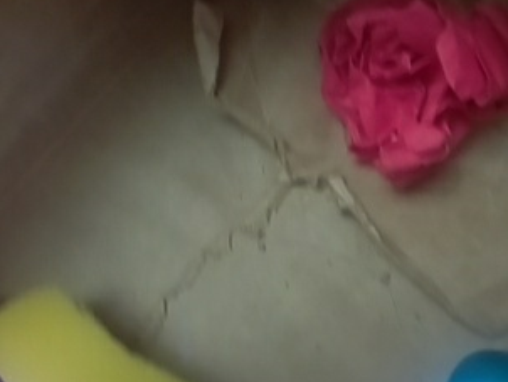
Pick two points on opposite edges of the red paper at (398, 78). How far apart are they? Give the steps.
Actual size: about 5.6 cm
Edge pixels: (345, 126), (485, 3)
Size in the image = sqrt((485 - 345)^2 + (126 - 3)^2) = 186 px
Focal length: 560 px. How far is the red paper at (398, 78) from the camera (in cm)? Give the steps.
Distance = focal length * actual size / size in the image = 560 * 5.6 / 186 = 16.9 cm
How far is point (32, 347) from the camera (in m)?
0.149
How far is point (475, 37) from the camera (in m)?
0.155
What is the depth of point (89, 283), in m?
0.196
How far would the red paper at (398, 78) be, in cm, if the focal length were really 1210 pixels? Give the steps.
Distance = focal length * actual size / size in the image = 1210 * 5.6 / 186 = 36.4 cm
